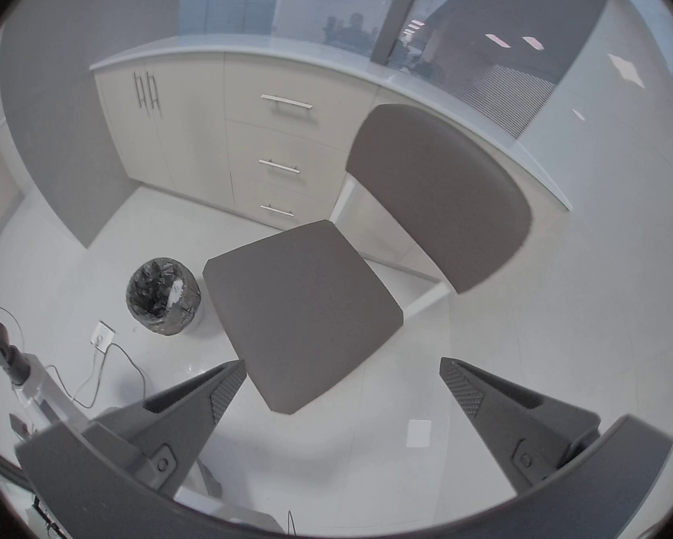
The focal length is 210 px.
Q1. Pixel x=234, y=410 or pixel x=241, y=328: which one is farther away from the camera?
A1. pixel x=234, y=410

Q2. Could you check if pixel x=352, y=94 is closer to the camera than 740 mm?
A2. yes

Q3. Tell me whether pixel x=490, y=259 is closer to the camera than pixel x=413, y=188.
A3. yes

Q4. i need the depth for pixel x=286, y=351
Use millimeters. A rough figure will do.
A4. 382 mm

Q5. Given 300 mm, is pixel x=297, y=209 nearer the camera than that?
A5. no

